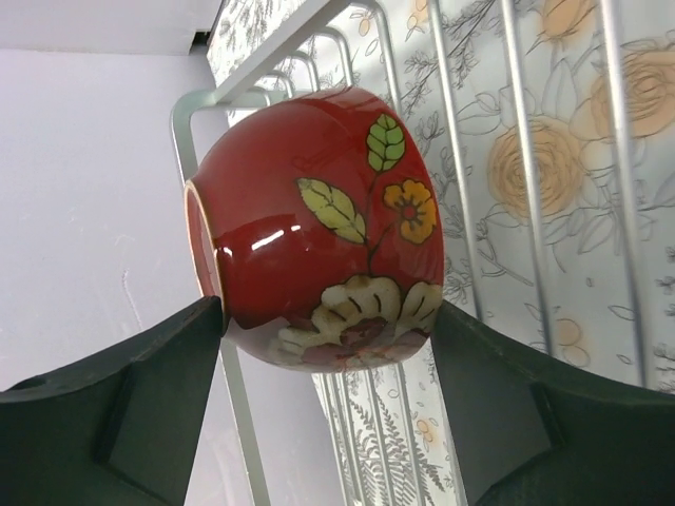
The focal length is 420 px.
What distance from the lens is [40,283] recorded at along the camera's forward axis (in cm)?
31.9

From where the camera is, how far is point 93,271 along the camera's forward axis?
33.8 centimetres

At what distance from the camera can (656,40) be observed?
0.121m

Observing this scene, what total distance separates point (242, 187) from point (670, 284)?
0.137m

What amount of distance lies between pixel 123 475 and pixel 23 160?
0.355 m

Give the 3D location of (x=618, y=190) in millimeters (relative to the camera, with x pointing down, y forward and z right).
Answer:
(-22, 137, 97)

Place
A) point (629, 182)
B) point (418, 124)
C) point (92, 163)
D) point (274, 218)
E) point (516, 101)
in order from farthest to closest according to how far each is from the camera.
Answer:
1. point (92, 163)
2. point (418, 124)
3. point (516, 101)
4. point (629, 182)
5. point (274, 218)

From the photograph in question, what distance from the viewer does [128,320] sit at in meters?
0.340

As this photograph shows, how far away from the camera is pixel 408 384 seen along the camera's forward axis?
250mm

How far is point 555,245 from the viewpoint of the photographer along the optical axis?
0.519 feet

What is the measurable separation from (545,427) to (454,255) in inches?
5.35

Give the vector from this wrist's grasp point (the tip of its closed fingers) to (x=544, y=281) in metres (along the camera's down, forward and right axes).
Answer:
(-0.008, 0.016, 0.088)

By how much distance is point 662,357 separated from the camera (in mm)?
137

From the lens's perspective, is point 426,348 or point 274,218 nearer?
point 274,218

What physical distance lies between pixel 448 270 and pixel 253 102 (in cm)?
14.1

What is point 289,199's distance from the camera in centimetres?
11.1

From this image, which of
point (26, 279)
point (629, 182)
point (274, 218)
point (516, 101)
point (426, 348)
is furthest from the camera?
point (26, 279)

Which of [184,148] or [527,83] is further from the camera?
[184,148]

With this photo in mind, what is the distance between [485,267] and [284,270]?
0.111 meters

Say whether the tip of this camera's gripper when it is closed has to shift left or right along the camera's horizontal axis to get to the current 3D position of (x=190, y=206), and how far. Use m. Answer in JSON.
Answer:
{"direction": "left", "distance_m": 0.046}

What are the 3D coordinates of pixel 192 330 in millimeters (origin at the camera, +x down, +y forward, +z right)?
(20, 115, -38)

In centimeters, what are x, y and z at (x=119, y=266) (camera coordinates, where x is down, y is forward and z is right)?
(0.8, 34.9, -17.8)

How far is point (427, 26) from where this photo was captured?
18.4cm

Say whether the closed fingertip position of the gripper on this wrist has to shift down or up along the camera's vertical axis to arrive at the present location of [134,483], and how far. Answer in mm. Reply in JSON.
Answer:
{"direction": "down", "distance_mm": 27}

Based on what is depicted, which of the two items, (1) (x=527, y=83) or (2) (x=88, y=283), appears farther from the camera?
(2) (x=88, y=283)

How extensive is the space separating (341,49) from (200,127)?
230 mm

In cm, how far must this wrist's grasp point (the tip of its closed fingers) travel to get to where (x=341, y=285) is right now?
3.9
